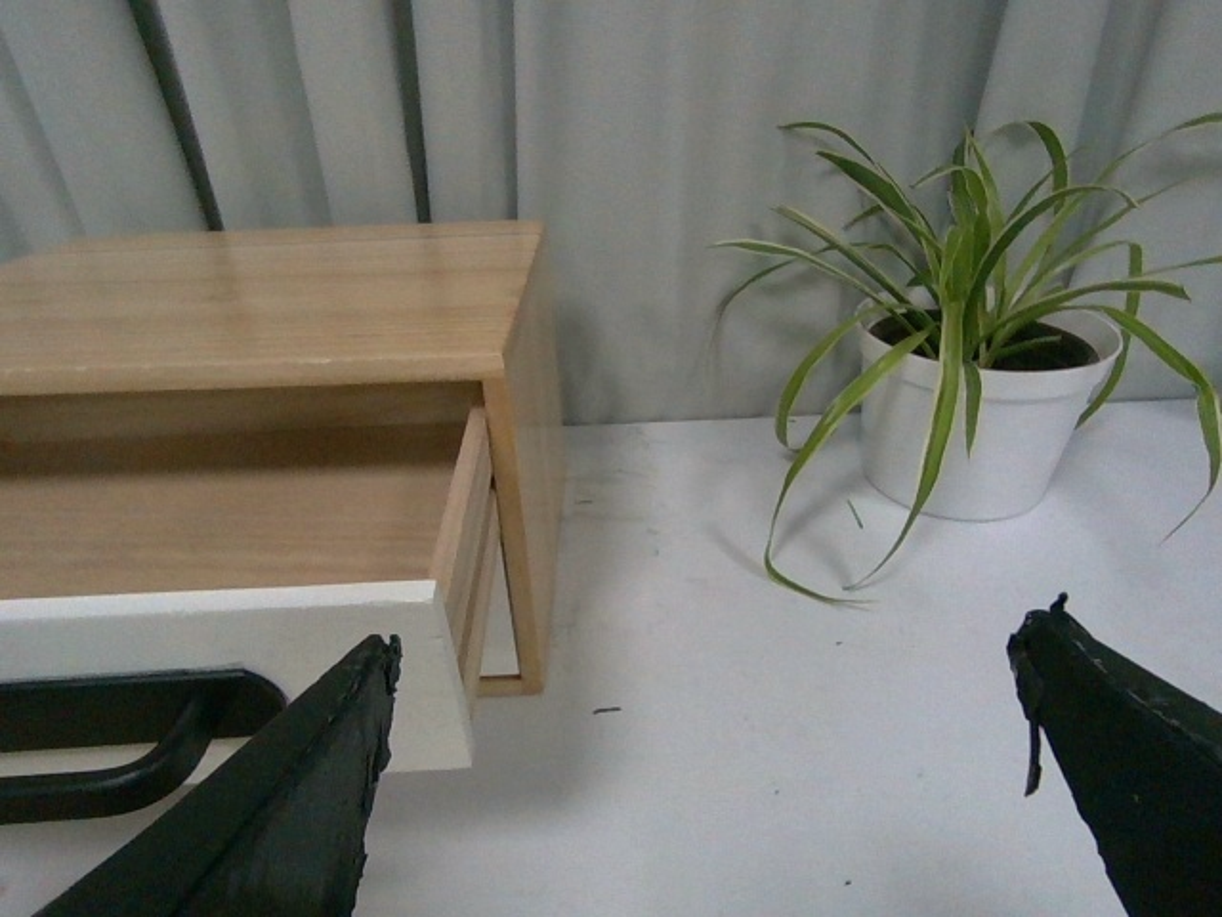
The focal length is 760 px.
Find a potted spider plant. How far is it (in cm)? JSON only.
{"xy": [974, 392], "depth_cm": 47.5}
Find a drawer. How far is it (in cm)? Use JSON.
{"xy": [264, 530], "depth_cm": 38.0}
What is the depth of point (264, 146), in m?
0.58
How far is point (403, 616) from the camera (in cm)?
22.4
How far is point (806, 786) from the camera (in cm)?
38.3
